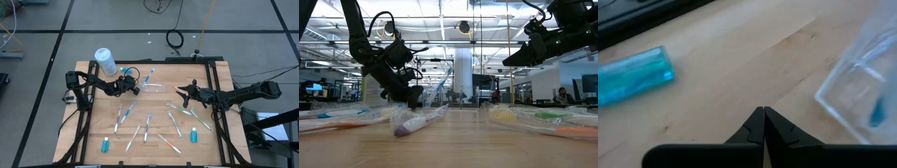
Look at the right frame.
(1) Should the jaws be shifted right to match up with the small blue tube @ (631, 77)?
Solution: No.
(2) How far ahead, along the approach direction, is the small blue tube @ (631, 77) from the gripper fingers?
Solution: 2 centimeters.
